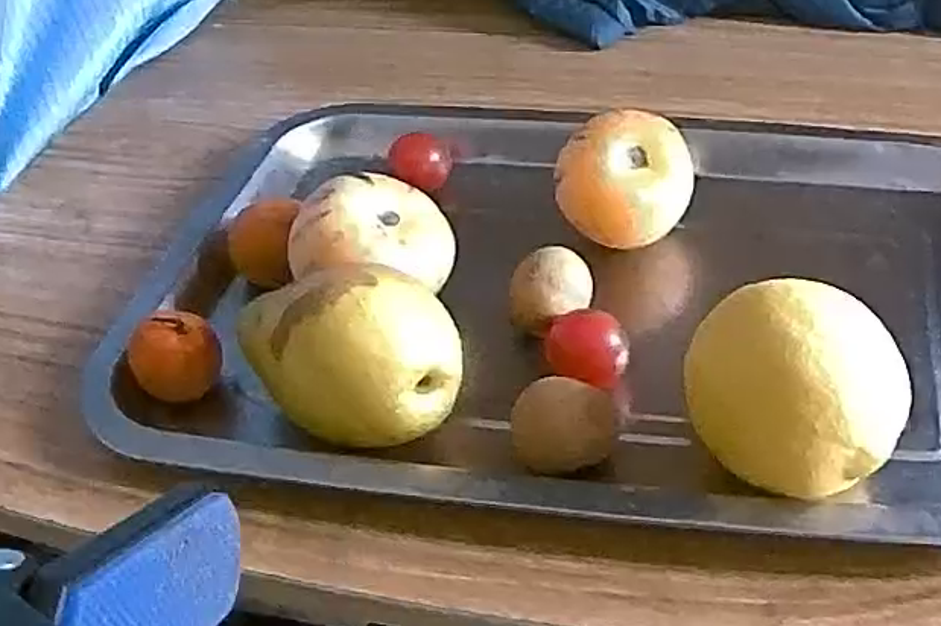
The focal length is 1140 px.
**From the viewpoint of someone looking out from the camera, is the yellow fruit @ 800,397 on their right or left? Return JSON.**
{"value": "right"}

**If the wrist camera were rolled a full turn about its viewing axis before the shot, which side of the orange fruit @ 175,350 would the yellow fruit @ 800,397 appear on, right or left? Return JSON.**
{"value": "right"}

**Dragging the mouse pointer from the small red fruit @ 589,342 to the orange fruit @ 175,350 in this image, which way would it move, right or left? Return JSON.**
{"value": "left"}

